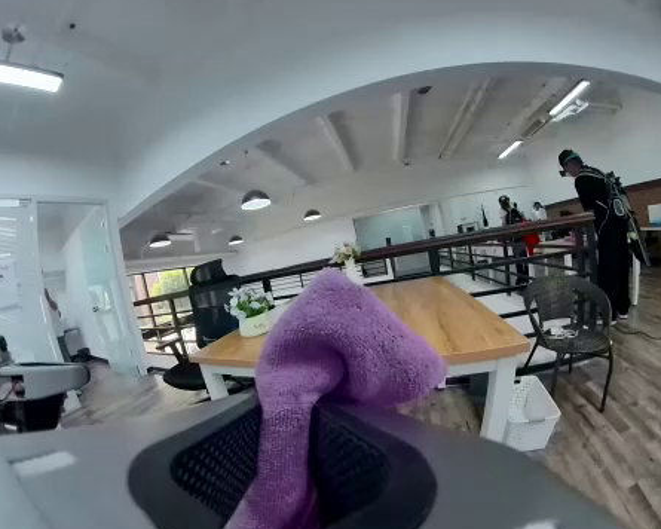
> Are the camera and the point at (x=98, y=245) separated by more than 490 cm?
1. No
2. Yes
1.
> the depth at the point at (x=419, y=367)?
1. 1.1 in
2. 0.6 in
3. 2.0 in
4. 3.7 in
4.
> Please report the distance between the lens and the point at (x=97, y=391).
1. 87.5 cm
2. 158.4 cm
2.
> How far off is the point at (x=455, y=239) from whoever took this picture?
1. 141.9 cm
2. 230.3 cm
1.
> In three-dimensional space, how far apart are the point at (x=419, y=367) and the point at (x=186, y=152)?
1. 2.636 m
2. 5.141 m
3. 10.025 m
1.
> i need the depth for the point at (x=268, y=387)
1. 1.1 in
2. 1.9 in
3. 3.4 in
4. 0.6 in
3.
